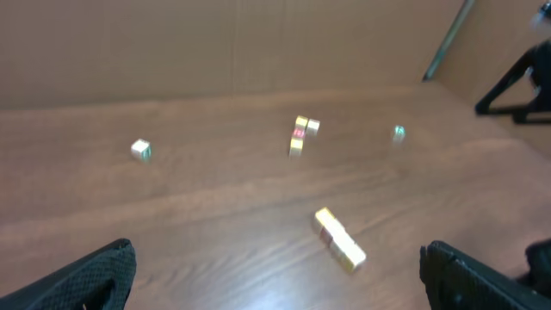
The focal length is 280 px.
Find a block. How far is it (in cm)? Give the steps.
Position in the image: (140, 149)
Endpoints: (131, 146), (150, 153)
Apparent size = √((150 - 131)² + (153 - 146)²) = 20 px
Physical size ≈ 4.3 cm
Depth = focal length · physical size / apparent size = 280 · 4.3 / 20 = 60.2 cm
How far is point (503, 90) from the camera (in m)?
0.293
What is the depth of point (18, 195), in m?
0.527
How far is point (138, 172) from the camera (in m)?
0.608
